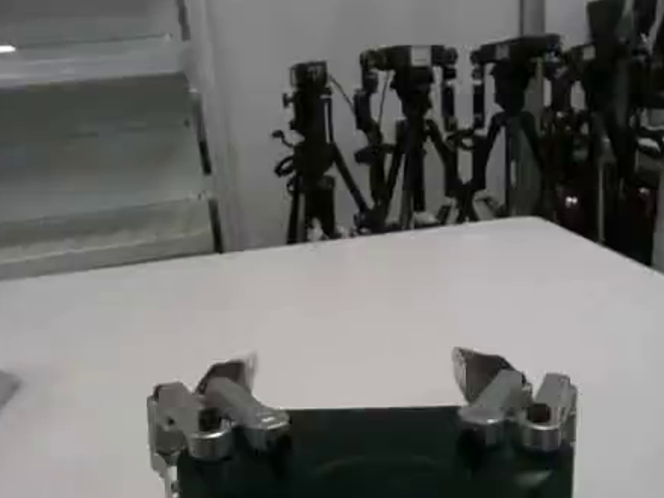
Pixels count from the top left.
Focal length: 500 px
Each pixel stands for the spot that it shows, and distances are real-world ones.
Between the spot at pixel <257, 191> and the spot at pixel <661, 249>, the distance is 1.20 m.
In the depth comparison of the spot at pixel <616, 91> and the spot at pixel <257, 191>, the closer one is the spot at pixel <616, 91>.
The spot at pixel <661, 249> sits 1.35 m from the camera.
